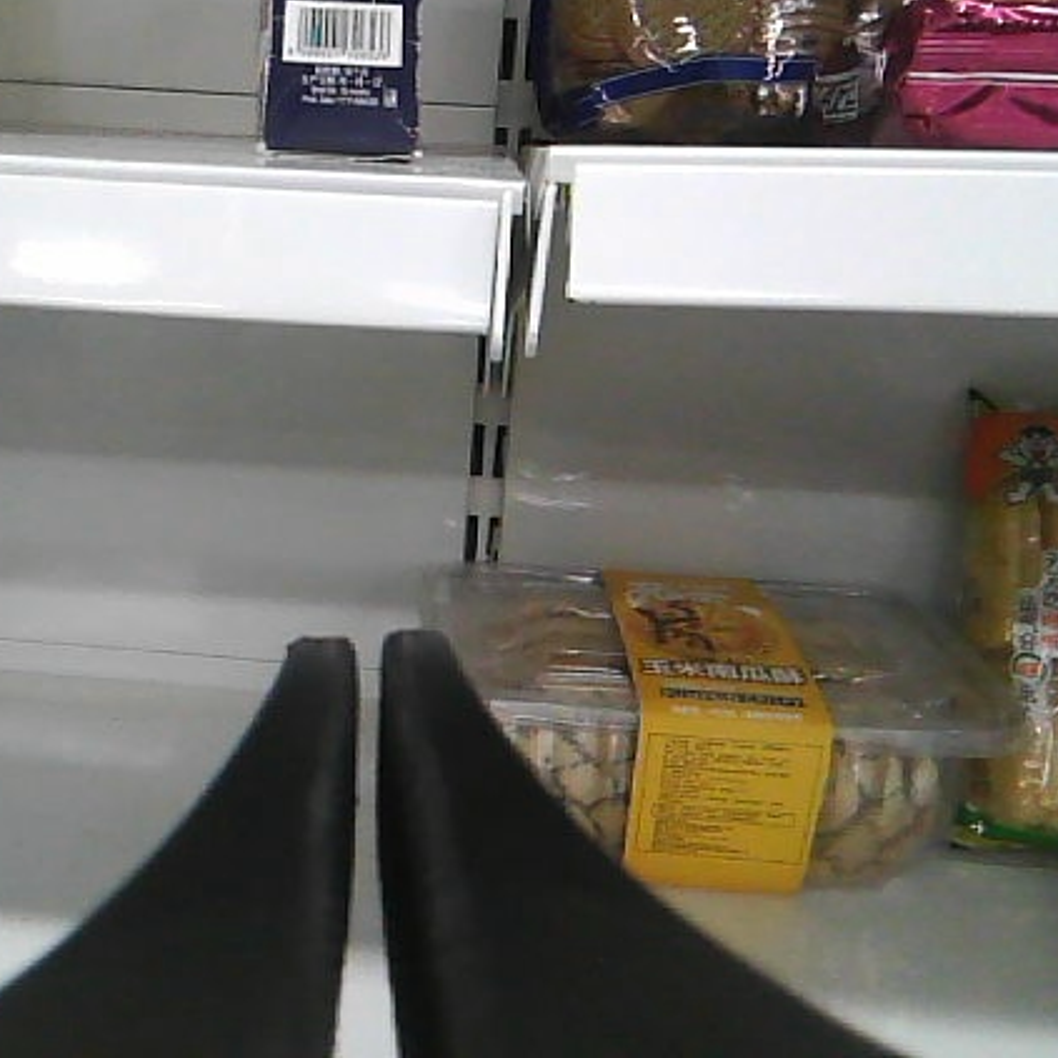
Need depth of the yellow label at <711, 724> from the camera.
47.2cm.

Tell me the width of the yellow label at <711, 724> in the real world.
7.1cm.

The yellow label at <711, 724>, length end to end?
14.5cm.

